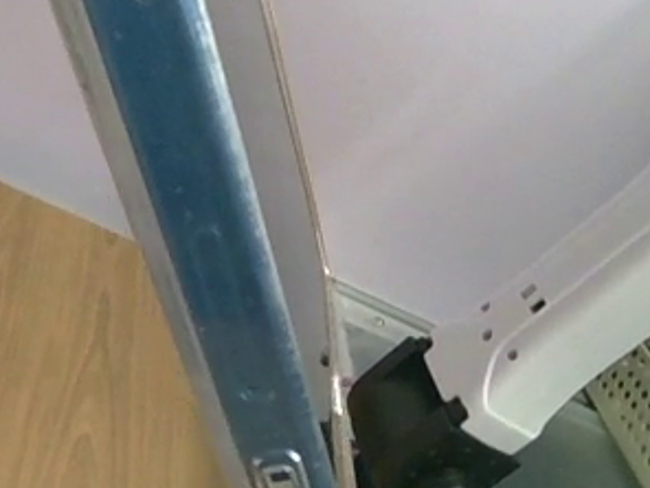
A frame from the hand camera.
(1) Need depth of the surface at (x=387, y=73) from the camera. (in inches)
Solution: Its depth is about 27.1 in.
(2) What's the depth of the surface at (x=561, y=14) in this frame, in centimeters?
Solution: I'd say 67.9 cm.
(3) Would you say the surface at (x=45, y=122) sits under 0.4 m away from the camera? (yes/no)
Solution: No
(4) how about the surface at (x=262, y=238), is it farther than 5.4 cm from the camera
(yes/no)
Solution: Yes
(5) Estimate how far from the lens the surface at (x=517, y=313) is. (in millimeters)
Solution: Estimated at 437 mm.
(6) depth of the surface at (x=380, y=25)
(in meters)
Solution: I'd estimate 0.664 m.
